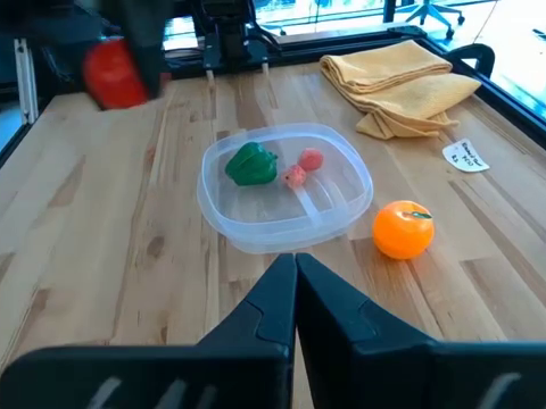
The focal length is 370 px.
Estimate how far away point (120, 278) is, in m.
0.354
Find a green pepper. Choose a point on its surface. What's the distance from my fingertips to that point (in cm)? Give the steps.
Where the fingertips would meet: pixel (295, 268), depth ≈ 10.9 cm
Green pepper: pixel (255, 163), depth ≈ 41.6 cm
Ahead = object depth - fingertip depth = 41.6 - 10.9 = 30.7 cm
Right of the fingertips ≈ -1.6 cm
Down from the fingertips ≈ -6.7 cm
Total distance = sqrt(ahead^2 + right^2 + down^2) = sqrt(30.7^2 + (-1.6)^2 + (-6.7)^2) = 31.5 cm
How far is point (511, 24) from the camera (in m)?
3.354
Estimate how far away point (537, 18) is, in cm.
329.9
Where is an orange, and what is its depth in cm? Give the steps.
Pixel: (403, 227)
Opposite edges: (372, 230), (433, 230)
Size in the image = 433 - 372 = 61 px
Actual size ≈ 5.2 cm
Depth = focal length * actual size / size in the image = 370 * 5.2 / 61 = 31.5 cm
